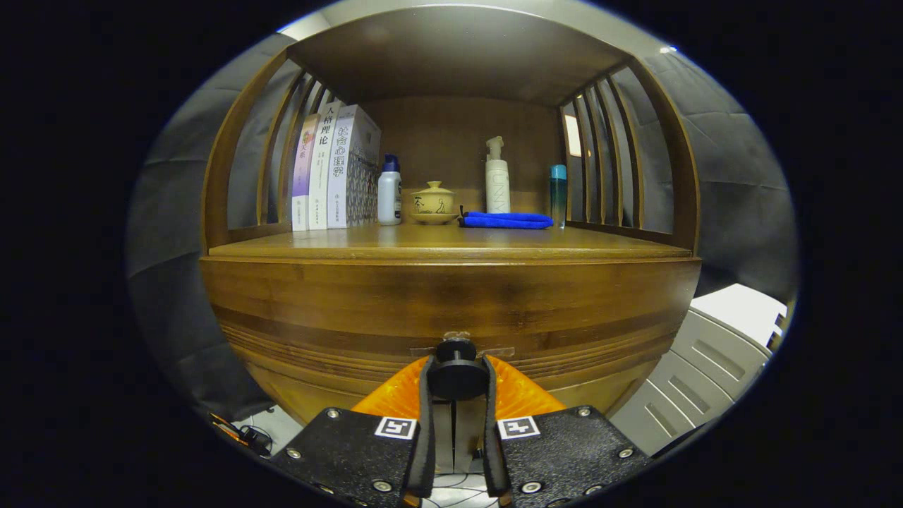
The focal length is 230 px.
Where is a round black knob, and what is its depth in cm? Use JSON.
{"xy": [457, 370], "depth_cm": 12.0}
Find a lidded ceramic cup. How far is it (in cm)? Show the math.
Location: (432, 201)
Opposite edges: (412, 204), (453, 201)
Size in the image = √((453 − 412)² + (204 − 201)²) = 41 px
True size ≈ 6.9 cm
Distance = focal length × true size ÷ size in the image = 230 × 6.9 ÷ 41 = 38.7 cm
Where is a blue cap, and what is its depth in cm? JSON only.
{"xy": [391, 164], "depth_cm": 34.3}
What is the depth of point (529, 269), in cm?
15.2
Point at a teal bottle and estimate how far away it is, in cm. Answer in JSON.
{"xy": [558, 190], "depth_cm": 39.5}
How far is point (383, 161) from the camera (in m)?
0.44
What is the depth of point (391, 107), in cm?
40.8
